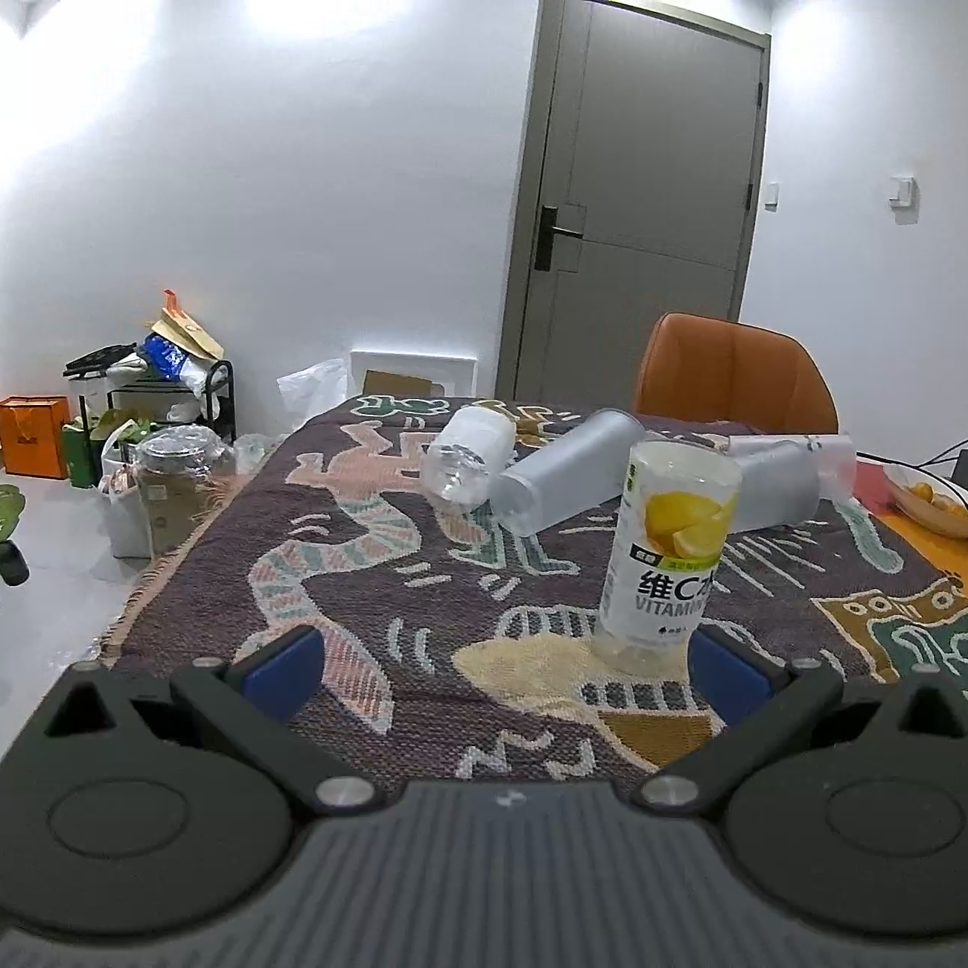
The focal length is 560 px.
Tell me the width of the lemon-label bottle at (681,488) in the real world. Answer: 2.2 inches.
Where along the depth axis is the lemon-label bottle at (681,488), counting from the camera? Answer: 10.3 inches.
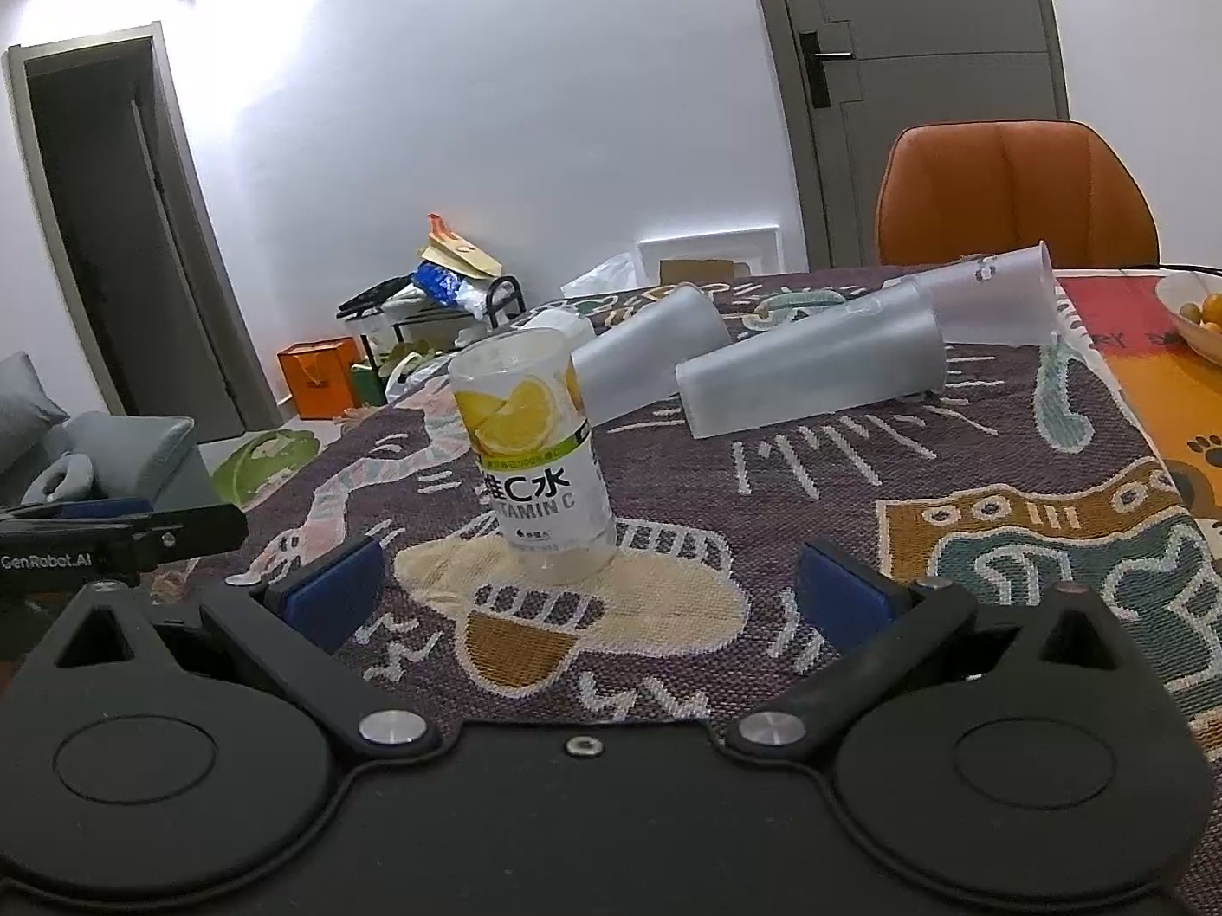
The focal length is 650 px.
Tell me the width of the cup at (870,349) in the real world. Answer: 2.6 inches.
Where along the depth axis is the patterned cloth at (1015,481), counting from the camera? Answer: 12.2 inches.
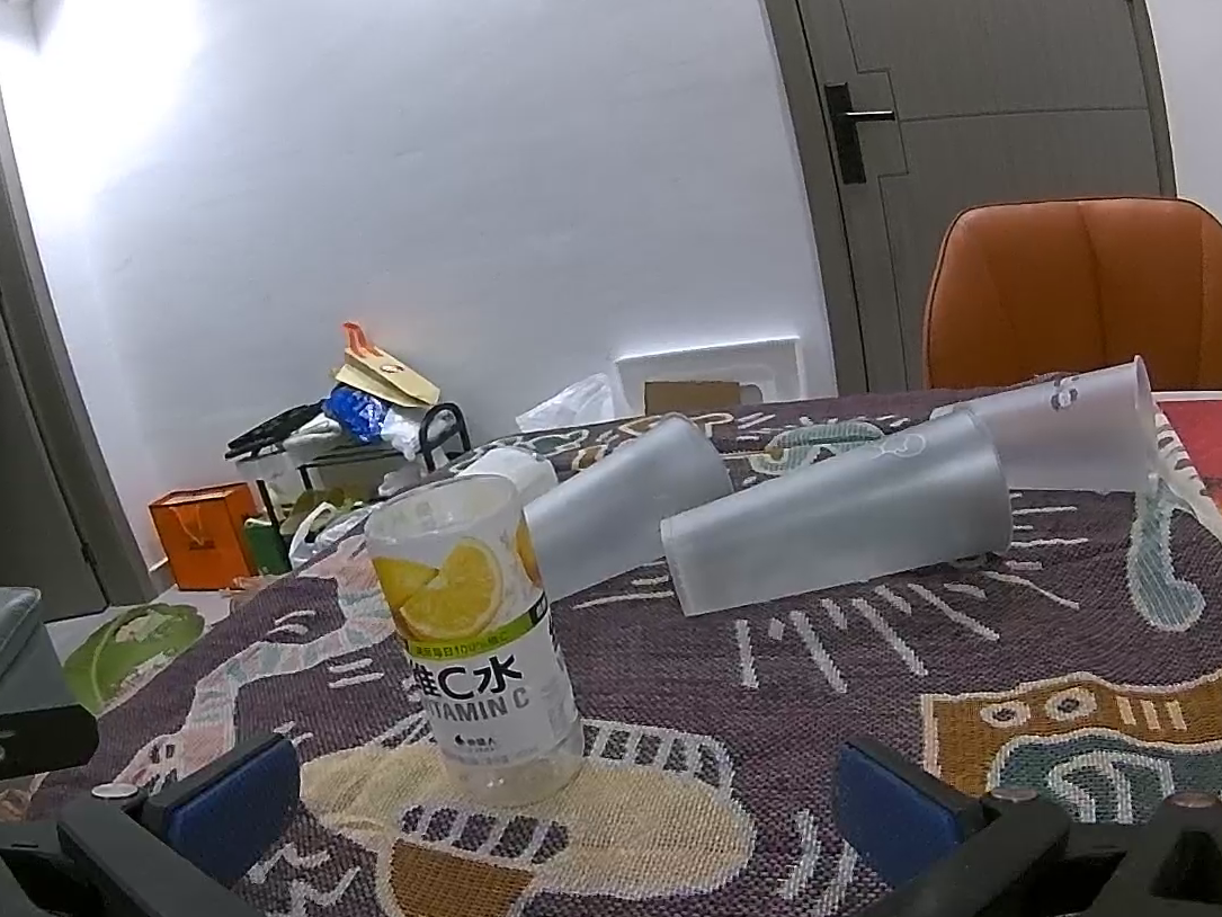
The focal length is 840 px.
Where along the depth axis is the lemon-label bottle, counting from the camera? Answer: 11.7 inches.
